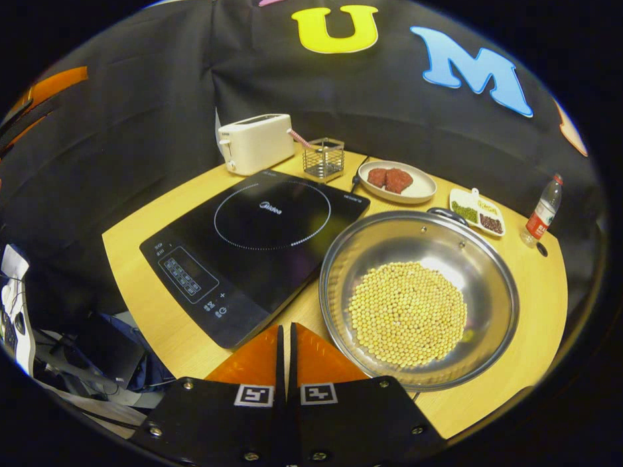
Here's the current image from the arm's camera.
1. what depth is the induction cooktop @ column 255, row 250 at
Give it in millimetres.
283 millimeters
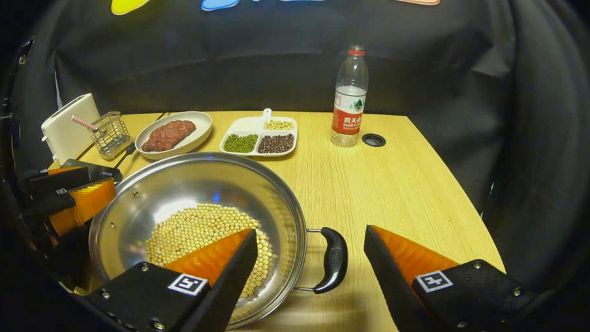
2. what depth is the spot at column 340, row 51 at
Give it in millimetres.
445 millimeters
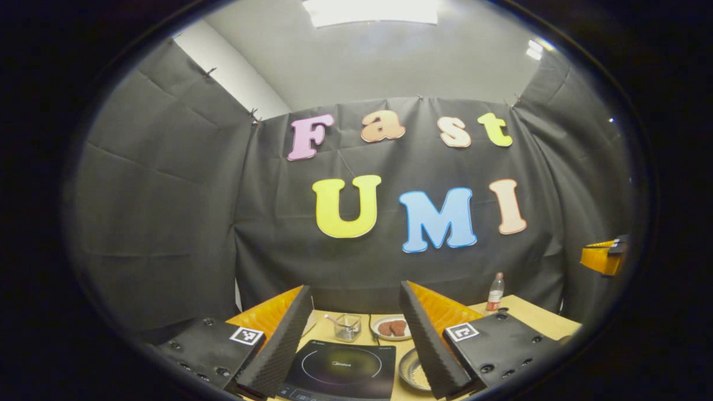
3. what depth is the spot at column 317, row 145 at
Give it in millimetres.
1070 millimeters
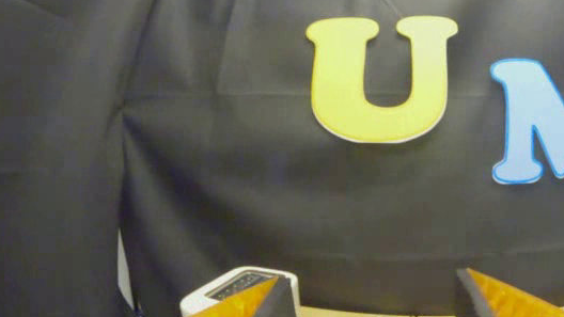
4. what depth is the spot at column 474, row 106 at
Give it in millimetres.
632 millimeters
